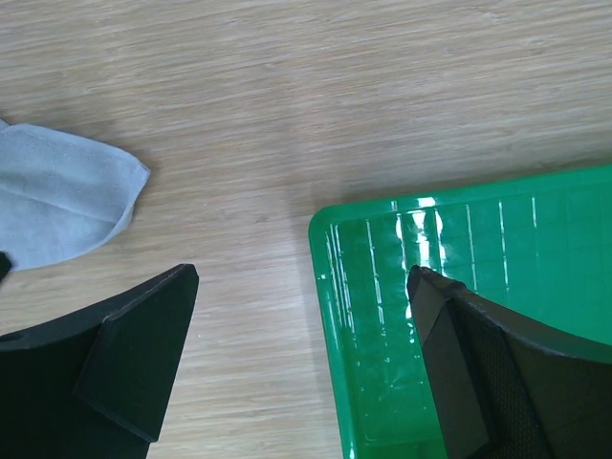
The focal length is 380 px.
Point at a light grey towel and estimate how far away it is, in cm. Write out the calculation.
Position in the image: (71, 188)
Edges: (74, 136), (74, 256)
Apparent size = 256 − 136 = 120 px
Actual size ≈ 10.7 cm
Depth = focal length × actual size ÷ apparent size = 380 × 10.7 ÷ 120 = 33.9 cm
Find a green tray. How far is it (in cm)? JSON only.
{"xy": [526, 241], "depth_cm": 31.7}
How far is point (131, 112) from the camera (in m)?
0.316
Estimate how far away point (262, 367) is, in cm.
34.4
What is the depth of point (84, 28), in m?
0.308
